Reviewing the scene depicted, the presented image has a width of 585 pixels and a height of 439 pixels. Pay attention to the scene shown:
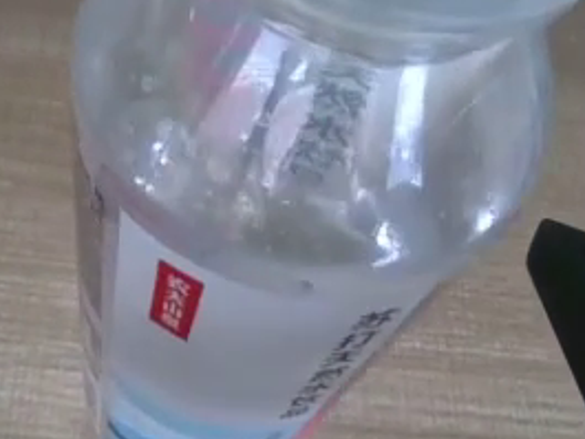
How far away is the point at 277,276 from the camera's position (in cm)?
7.5

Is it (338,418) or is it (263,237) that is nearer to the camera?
(263,237)

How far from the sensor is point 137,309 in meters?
0.090

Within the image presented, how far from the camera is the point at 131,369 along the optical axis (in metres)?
0.107

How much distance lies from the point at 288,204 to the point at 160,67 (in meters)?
0.018

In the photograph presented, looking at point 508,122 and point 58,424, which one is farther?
point 58,424

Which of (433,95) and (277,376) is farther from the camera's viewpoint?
(277,376)

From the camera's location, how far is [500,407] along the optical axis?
0.242 metres

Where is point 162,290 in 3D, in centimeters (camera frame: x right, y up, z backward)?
(-1.5, -0.8, -8.3)

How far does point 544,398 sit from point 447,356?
0.113 feet

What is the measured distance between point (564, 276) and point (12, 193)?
18.5 centimetres

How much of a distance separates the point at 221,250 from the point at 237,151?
0.035 ft

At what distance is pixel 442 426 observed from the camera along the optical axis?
0.233m

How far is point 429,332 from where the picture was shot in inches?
9.86

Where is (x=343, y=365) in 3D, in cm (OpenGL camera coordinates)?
(0.6, -1.9, -9.4)

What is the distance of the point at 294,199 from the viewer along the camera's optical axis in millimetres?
72

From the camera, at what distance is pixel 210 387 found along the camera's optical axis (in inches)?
3.91
